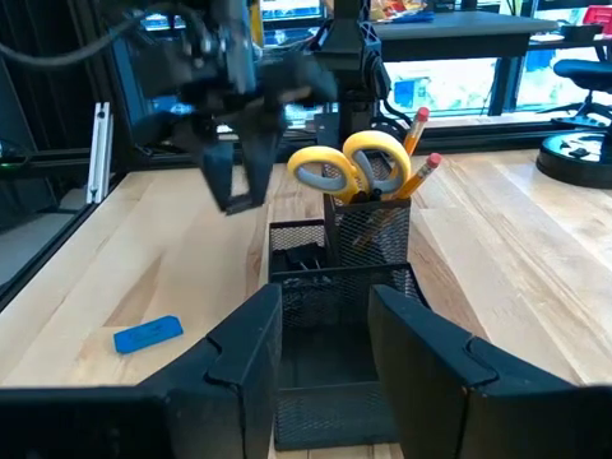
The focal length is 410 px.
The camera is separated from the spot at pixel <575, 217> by 18 inches.
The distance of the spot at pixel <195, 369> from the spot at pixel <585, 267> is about 16 inches.
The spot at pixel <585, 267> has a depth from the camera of 15 inches.
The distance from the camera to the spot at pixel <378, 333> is 4 inches.
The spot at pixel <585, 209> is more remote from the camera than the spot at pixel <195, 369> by 16 inches.
